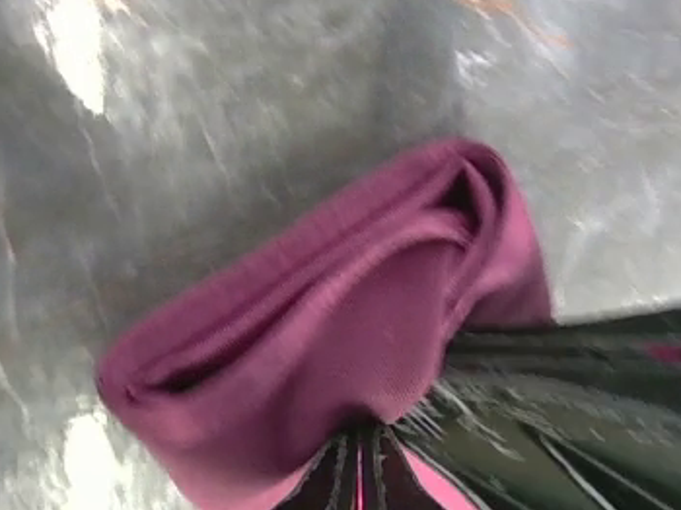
> Tell me the distance from the viewpoint to the cloth at (x=323, y=331). (Unit: inches)
5.1 inches
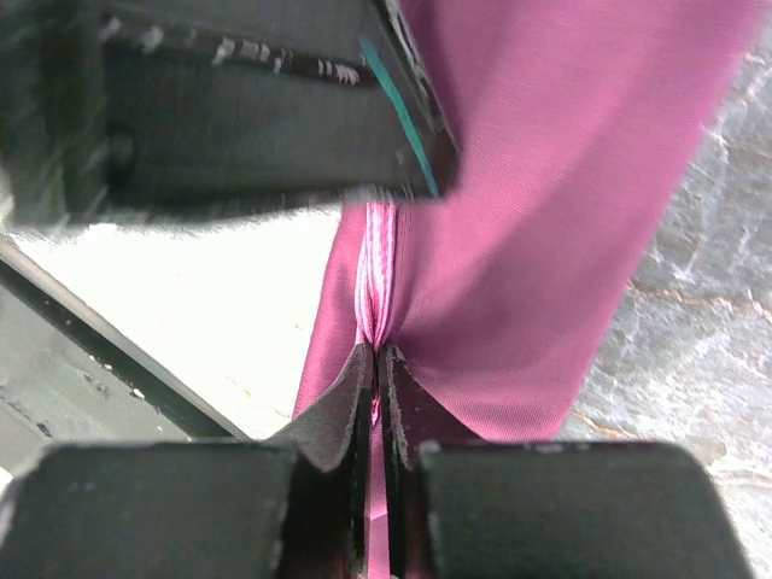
> Tell me the distance from the viewpoint to the cloth at (x=580, y=101). (Unit: inches)
4.4 inches
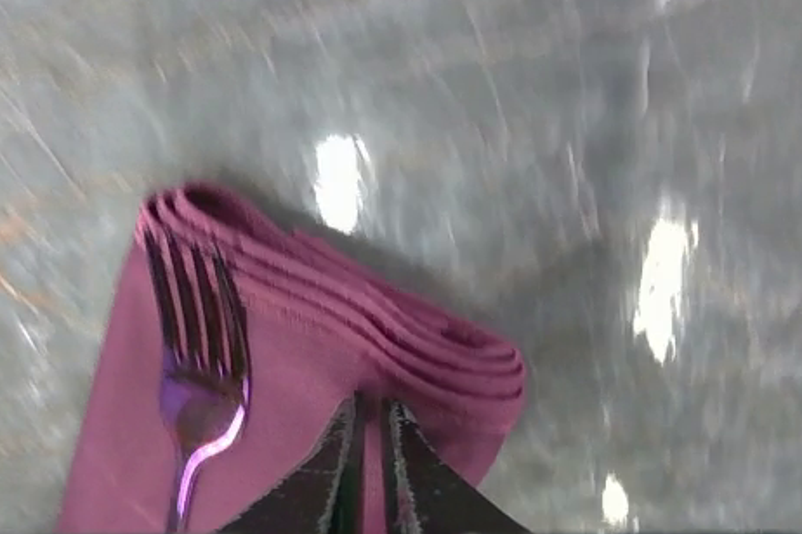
> Tell me the distance from the viewpoint to the cloth at (x=334, y=333). (Unit: inches)
5.9 inches
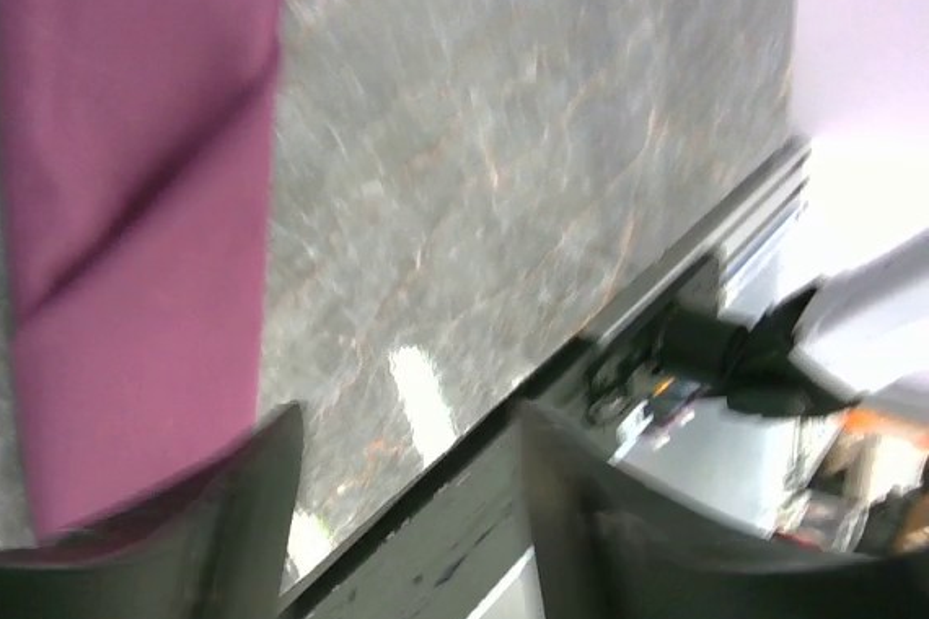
> Tell me the distance from the viewpoint to the cloth at (x=137, y=46). (Unit: inches)
8.0 inches
